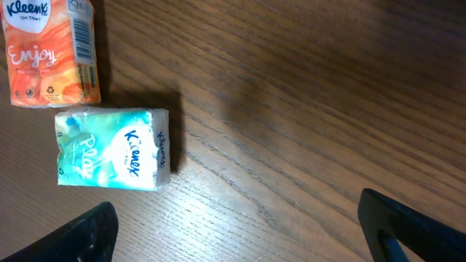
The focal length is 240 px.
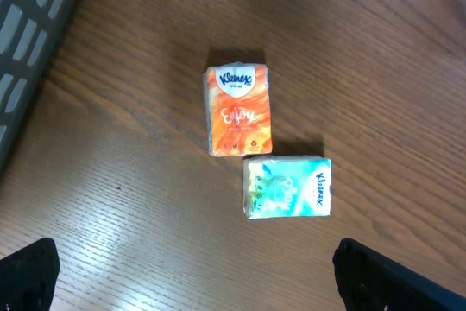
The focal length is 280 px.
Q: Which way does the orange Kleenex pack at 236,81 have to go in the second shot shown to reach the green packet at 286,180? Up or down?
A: down
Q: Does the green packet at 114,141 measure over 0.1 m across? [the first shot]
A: no
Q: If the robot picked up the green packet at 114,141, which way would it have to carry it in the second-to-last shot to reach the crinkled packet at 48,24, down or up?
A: up
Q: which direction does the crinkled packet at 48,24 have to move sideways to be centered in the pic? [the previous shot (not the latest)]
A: right
